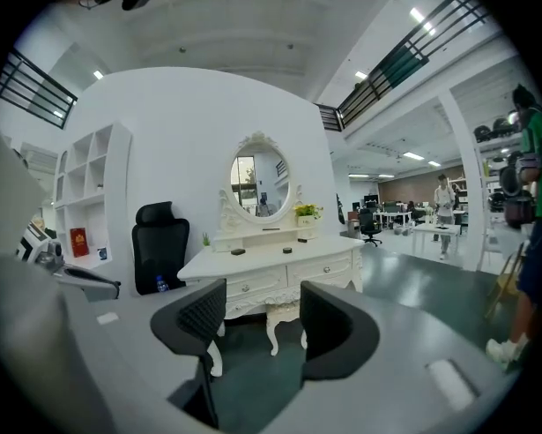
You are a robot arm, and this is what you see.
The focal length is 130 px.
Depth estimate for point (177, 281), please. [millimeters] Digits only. 732
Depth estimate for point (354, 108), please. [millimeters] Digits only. 2288
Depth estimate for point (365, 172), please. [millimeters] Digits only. 3951
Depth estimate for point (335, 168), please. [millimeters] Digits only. 3887
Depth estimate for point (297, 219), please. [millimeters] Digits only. 1007
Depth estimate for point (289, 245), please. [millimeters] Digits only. 823
